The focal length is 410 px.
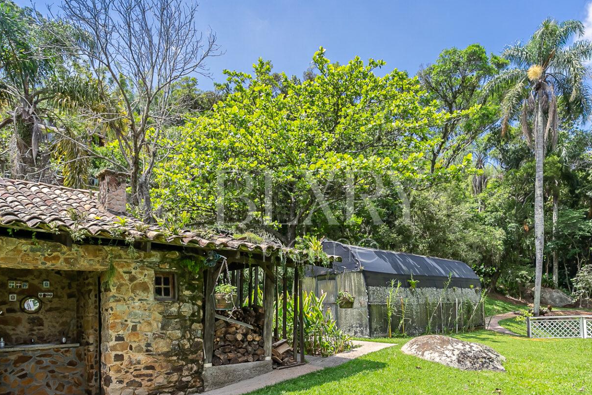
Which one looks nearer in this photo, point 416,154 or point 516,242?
point 416,154

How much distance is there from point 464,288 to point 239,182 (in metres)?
9.33

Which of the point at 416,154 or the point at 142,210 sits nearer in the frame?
the point at 142,210

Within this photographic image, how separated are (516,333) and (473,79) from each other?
44.5 feet

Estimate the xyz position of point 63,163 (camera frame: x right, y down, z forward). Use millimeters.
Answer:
(-5956, -851, 10963)

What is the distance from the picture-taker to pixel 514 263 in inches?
973

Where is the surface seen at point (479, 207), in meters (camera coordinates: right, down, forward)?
(12.43, 0.69, 26.82)

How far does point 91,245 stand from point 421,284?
10.2 metres

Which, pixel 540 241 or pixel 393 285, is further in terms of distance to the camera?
pixel 540 241

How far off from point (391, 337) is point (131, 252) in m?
8.08

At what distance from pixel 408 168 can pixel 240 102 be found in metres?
5.80

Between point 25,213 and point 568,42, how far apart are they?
2091 cm

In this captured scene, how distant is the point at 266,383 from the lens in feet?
21.9

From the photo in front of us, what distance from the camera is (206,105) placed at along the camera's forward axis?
67.0ft

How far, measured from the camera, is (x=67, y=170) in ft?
39.5

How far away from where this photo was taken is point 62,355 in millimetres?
6548

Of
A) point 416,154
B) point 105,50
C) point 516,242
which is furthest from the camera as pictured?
point 516,242

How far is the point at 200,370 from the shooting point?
21.3 feet

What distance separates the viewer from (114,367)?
5682 millimetres

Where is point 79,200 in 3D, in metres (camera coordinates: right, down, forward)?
(-3.60, 0.06, 7.07)

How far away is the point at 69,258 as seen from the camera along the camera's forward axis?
5598mm

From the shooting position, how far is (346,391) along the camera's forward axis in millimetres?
5987

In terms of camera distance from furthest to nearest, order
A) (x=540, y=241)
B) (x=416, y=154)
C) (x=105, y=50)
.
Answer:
(x=540, y=241) → (x=416, y=154) → (x=105, y=50)
